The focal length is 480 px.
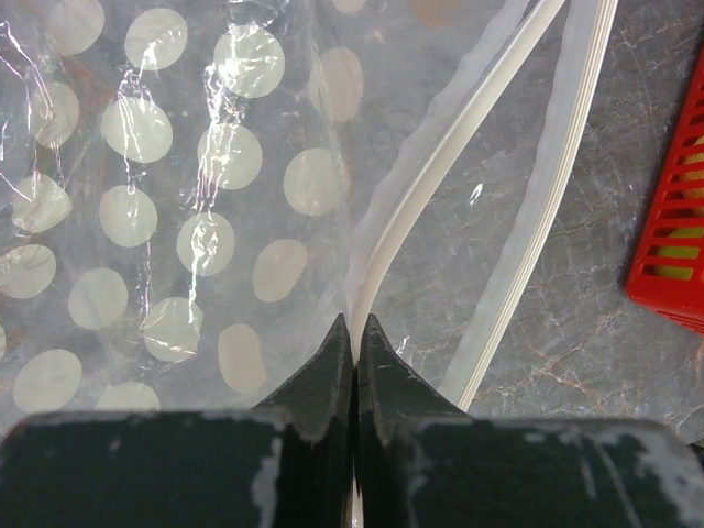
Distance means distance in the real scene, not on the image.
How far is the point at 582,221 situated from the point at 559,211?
22 millimetres

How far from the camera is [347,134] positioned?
286 millimetres

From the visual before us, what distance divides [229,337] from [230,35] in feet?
0.539

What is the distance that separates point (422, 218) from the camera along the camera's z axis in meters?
0.301

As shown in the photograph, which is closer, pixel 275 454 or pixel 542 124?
pixel 275 454

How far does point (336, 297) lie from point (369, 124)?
107mm

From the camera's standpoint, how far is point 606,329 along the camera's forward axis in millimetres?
351

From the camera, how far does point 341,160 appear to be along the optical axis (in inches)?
11.13

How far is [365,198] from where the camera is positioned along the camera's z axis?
11.25 inches

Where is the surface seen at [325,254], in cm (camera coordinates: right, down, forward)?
(-1.5, -0.5, 27.3)

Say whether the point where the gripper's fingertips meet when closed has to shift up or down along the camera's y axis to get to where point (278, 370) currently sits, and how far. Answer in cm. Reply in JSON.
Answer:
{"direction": "down", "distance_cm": 4.1}

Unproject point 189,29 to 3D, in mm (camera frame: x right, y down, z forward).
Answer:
(-85, -124, 251)

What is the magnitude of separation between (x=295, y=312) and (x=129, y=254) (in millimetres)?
93

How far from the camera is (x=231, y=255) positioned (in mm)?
265

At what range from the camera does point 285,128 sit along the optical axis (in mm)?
270

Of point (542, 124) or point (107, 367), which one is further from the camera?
point (542, 124)

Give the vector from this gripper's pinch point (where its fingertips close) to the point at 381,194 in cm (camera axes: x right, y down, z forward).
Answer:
(1.6, -6.1, 13.8)

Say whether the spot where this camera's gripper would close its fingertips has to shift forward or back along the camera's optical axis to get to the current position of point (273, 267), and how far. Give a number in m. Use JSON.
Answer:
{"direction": "forward", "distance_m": 0.120}

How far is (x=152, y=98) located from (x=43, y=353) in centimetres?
14.2

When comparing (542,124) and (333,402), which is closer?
(333,402)

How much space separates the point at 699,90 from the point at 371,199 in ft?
0.892

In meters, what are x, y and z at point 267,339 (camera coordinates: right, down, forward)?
(-0.048, 0.043, 0.271)

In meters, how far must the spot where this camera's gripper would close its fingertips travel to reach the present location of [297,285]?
0.126

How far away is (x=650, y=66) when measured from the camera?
0.356 metres

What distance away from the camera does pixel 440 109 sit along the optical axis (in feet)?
0.978

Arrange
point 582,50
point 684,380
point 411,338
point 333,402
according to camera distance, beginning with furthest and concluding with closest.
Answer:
point 684,380 > point 582,50 > point 411,338 > point 333,402

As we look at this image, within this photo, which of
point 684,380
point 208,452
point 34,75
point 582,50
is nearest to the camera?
point 208,452
